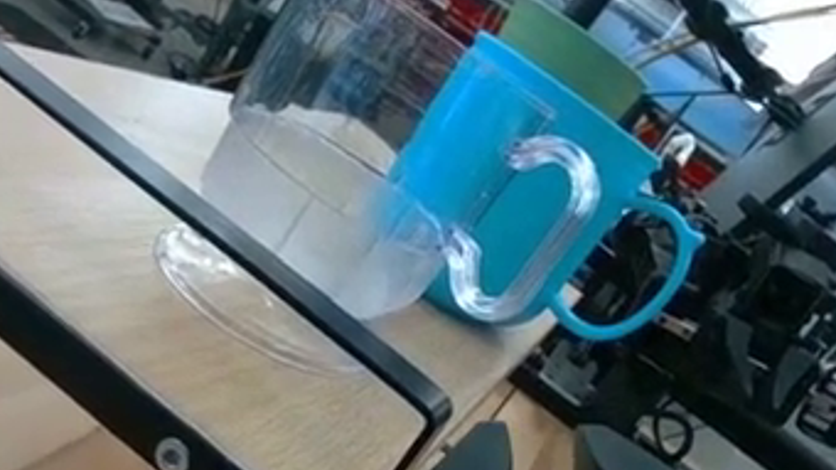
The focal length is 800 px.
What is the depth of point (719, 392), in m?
0.736
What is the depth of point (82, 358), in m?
0.147
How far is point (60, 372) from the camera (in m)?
0.147
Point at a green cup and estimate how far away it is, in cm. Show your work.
Location: (539, 30)
Opposite edges: (510, 11), (636, 102)
Apparent size = √((636 − 510)² + (102 − 11)²) = 155 px
True size ≈ 7.8 cm
Distance from the camera = focal length × true size ÷ apparent size = 800 × 7.8 ÷ 155 = 40.3 cm
